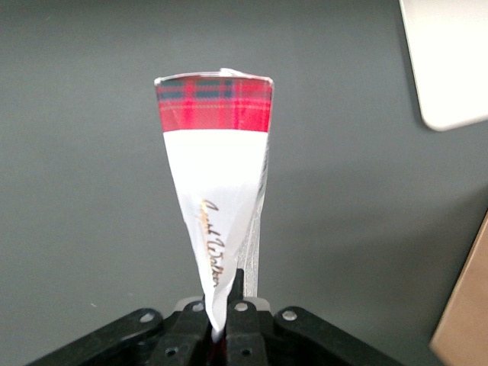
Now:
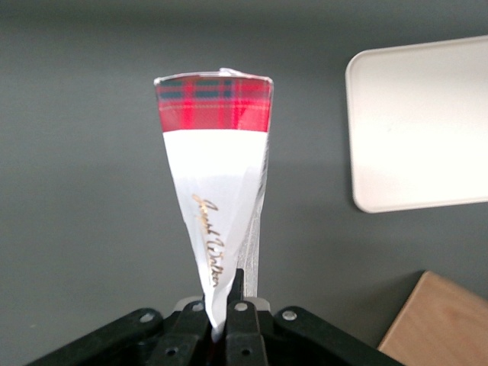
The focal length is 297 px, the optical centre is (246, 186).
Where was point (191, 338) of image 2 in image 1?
on the gripper
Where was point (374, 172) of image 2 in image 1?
[438, 92]
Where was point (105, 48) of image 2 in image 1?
[169, 13]
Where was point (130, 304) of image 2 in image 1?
hidden
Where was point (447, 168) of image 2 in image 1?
out of view
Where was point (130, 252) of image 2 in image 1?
hidden
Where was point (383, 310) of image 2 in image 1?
[464, 226]
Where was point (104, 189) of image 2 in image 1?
hidden
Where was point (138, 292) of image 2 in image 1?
hidden
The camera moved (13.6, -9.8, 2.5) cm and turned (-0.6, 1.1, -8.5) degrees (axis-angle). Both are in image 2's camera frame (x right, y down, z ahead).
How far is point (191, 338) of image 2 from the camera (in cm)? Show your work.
Same point in image 1: it moves with the camera, so can't triangulate
Estimated depth ~ 9.0 cm
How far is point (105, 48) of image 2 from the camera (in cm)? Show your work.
Same point in image 1: (169, 13)
Lens distortion: small
Corrected for the turn = (169, 13) rotated by (0.6, -1.1, 8.5) degrees = (189, -2)
Shift in x = 189 - 105 = 84 px
Pixels from centre = 189 - 246 = -57 px
Depth = (focal length * move right - pixels from centre * move ahead) / shift = (297 * 13.6 - (-57) * 2.5) / 84 = (4039.2 - (-142.5)) / 84 = 4181.7 / 84 = 49.8 cm
